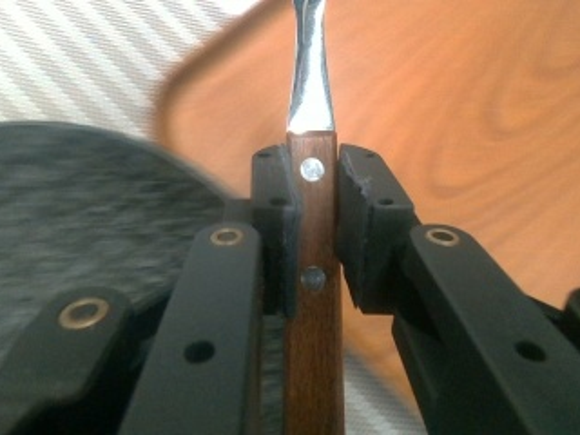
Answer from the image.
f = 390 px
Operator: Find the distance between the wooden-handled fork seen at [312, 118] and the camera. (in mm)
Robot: Approximately 106 mm.
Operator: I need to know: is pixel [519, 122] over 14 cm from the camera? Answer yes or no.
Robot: yes
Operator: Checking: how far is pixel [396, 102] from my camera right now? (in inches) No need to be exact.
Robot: Somewhere near 8 in.
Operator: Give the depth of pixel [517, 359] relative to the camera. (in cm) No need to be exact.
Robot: The camera is 5 cm from pixel [517, 359].
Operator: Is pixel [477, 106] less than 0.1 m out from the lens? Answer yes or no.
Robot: no
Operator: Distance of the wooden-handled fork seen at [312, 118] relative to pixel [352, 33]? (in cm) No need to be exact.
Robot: 12 cm or so.
